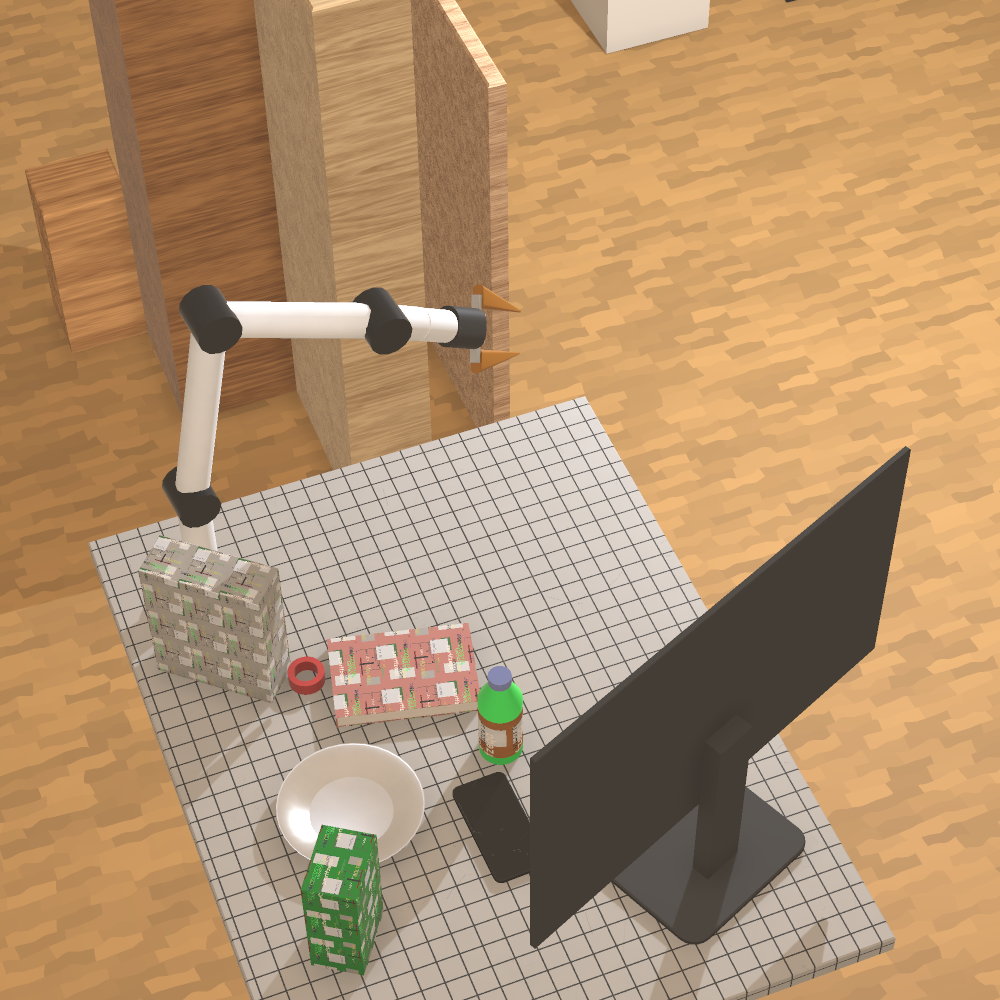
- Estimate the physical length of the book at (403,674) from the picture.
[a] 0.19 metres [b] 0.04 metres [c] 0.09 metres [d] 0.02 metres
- [a] 0.19 metres
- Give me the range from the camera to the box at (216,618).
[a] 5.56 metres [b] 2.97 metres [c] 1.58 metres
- [b] 2.97 metres
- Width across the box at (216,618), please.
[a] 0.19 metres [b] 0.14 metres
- [a] 0.19 metres
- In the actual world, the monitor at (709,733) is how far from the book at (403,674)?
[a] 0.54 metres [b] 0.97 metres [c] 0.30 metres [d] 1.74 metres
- [a] 0.54 metres
